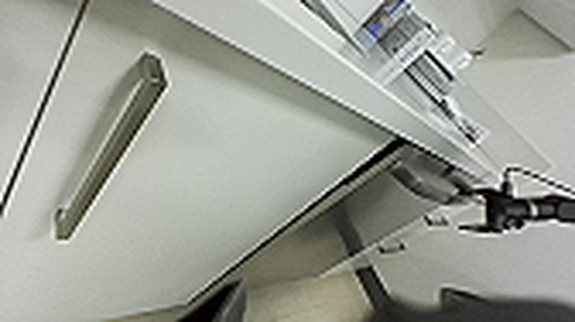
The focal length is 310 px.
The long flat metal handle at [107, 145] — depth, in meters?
0.281 meters
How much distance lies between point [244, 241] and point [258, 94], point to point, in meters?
0.441 meters
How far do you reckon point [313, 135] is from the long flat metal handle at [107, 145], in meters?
0.265 meters
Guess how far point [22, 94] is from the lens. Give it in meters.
0.240 meters
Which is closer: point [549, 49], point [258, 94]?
point [258, 94]
